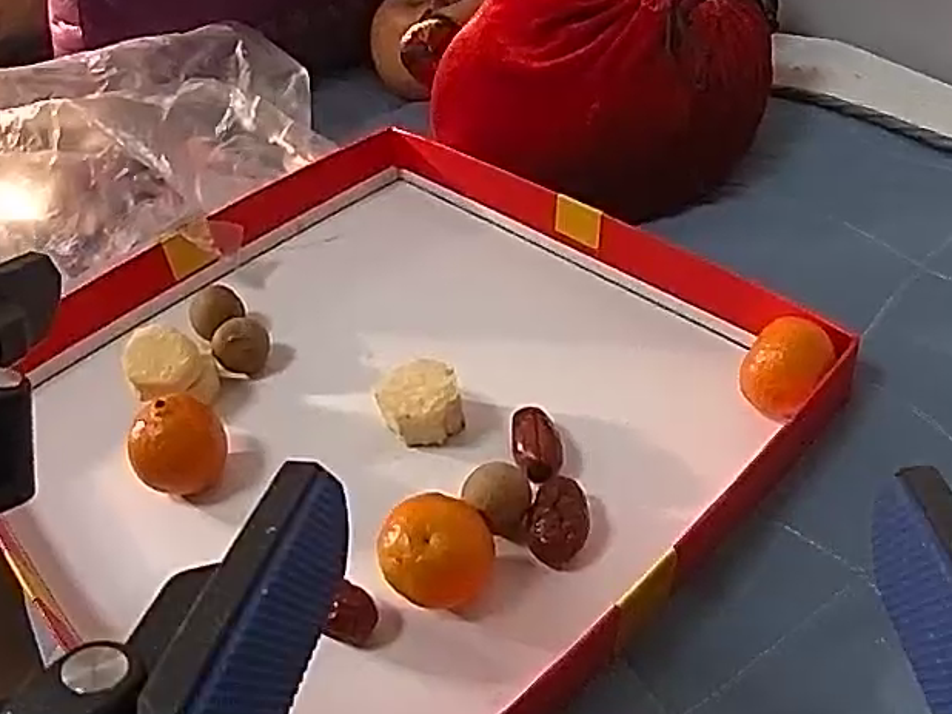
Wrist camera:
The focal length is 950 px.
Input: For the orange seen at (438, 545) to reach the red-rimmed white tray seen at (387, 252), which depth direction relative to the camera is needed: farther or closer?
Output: farther
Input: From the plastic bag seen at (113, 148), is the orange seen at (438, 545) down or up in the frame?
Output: down
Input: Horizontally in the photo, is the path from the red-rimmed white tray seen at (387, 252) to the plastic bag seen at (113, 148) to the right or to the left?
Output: left
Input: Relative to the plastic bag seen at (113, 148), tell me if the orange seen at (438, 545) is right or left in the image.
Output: right
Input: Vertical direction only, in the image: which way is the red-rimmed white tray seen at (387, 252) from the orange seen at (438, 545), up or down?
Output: up
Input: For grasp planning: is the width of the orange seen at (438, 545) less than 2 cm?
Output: no
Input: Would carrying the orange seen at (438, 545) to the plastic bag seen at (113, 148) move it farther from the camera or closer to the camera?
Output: farther
